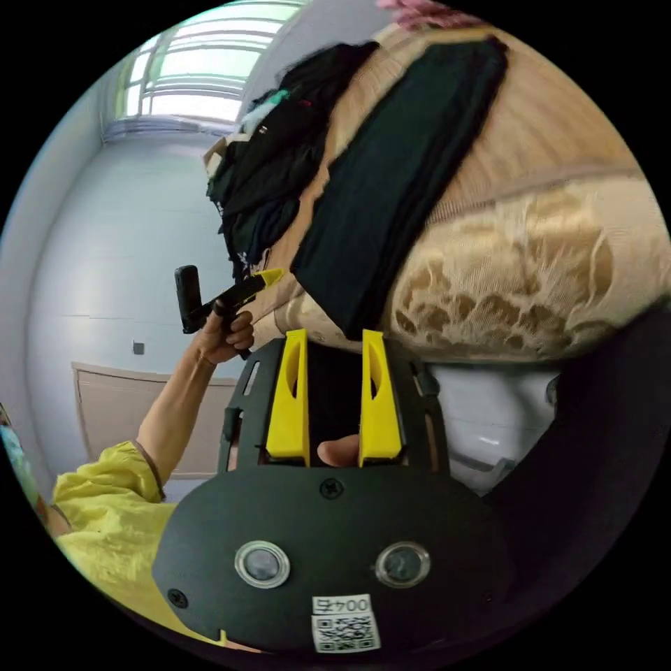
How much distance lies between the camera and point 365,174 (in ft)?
0.58

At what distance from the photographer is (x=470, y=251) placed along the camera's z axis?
0.315ft

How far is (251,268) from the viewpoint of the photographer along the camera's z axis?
71.6cm

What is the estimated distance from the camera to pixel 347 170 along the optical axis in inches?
8.24

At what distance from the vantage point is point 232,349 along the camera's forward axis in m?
0.29

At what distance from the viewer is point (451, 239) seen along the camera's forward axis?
10.8cm

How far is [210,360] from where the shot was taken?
278 mm

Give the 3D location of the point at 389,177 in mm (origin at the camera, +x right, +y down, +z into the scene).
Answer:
(52, -161, 147)

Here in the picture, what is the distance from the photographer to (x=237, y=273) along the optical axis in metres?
0.80

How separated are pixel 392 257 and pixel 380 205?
62 mm

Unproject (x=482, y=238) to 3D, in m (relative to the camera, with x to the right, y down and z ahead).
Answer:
(0.088, -0.062, 0.088)

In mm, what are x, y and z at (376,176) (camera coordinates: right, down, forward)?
(42, -177, 163)

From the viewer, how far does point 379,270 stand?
16.0cm
